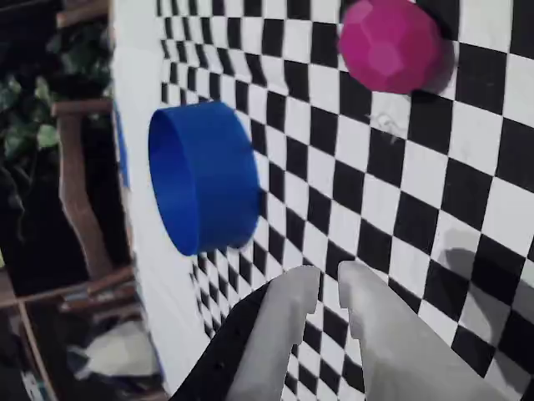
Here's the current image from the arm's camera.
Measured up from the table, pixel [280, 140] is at 0 cm.
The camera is 12 cm above the table.
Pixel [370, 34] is 3 cm above the table.
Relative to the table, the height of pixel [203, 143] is 3 cm.
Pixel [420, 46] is 2 cm above the table.
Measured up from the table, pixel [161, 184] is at 3 cm.
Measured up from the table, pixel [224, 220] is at 2 cm.
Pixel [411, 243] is 0 cm above the table.
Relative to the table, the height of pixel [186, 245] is 3 cm.
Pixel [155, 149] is 3 cm above the table.
